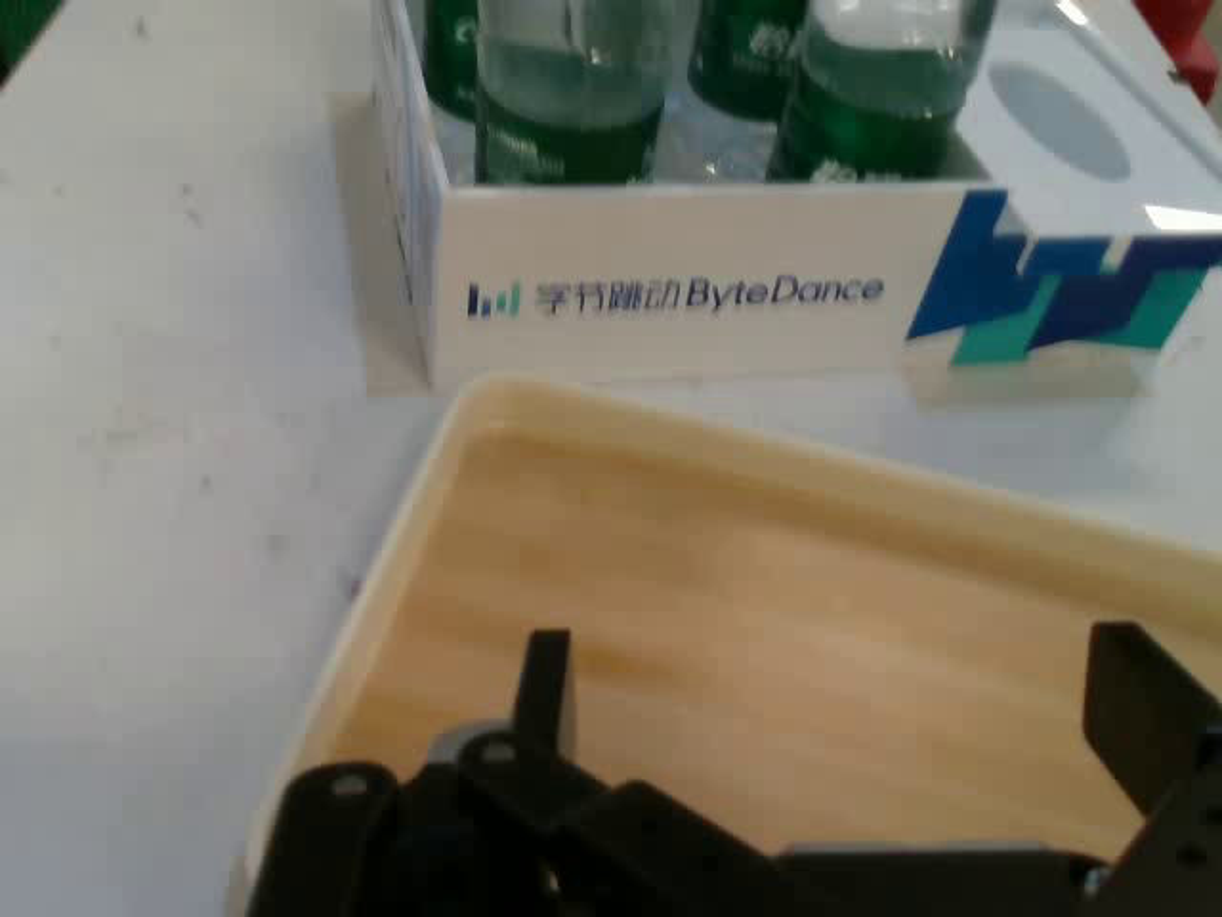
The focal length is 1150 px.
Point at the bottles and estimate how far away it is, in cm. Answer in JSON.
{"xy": [571, 86], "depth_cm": 34.1}
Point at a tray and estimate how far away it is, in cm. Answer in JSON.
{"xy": [802, 612], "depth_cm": 35.7}
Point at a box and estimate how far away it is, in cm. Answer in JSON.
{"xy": [669, 285], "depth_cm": 39.5}
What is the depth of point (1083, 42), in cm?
50.1
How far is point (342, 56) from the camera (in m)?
0.560
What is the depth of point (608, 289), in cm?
39.0
